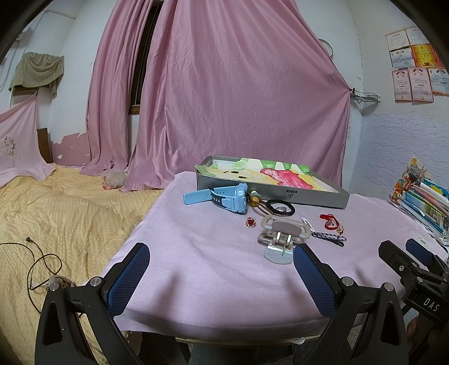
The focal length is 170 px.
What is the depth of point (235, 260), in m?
0.172
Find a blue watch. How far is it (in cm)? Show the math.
Position in the image: (231, 198)
Edge pixels: (183, 198), (247, 198)
Apparent size = 247 − 183 = 64 px
Physical size ≈ 10.3 cm
Depth = focal length × physical size ÷ apparent size = 170 × 10.3 ÷ 64 = 27.4 cm
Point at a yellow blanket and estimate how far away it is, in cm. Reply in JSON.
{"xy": [77, 221], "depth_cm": 53.4}
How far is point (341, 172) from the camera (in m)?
1.136
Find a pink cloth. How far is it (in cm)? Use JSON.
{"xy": [209, 283], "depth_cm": 14.0}
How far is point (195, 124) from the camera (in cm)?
101.0
